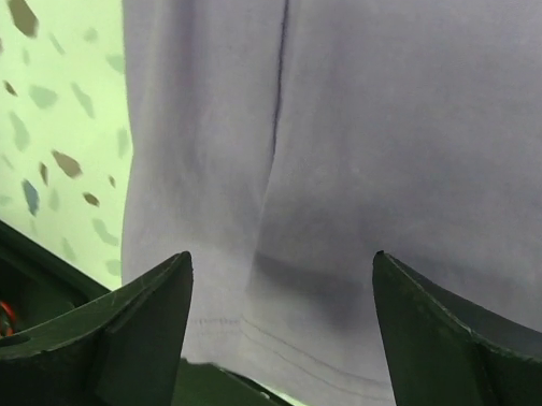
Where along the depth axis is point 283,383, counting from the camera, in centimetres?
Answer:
20
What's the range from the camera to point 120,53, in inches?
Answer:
7
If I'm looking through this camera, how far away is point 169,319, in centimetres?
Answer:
12
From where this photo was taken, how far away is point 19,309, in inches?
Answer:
11
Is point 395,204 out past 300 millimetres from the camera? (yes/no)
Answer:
No
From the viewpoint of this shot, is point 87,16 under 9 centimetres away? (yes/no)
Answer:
No
